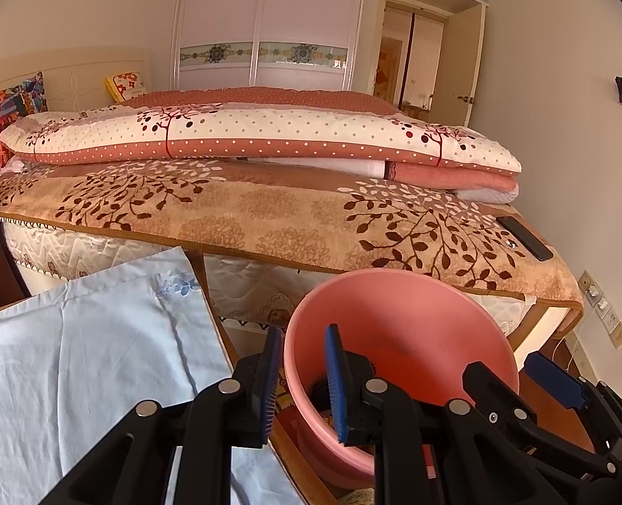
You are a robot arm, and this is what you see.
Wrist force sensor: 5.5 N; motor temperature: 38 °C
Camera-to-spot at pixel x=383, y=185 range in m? 0.558 m
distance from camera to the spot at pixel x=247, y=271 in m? 0.425 m
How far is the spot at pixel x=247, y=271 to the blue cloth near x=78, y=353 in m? 0.282 m
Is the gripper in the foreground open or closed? Open
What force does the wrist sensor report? 5.5 N
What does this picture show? A bedroom seen from a robot's gripper, with a pink bucket and a light blue cloth in front of a bed covered in patterned bedding.
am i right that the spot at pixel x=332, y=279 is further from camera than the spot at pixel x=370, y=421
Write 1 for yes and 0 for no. 1
